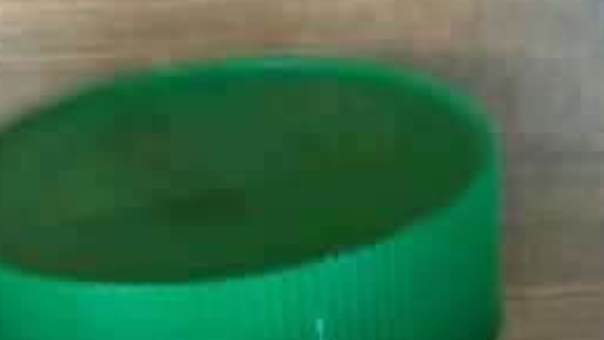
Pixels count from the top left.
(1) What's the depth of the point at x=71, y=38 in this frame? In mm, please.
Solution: 119 millimeters
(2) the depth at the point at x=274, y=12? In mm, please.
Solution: 122 millimeters
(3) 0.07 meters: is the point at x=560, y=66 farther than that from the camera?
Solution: Yes
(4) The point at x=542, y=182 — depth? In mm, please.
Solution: 141 millimeters
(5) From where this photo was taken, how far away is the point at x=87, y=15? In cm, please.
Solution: 11.8 centimeters
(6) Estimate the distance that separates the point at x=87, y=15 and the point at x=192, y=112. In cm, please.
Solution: 2.3 centimeters
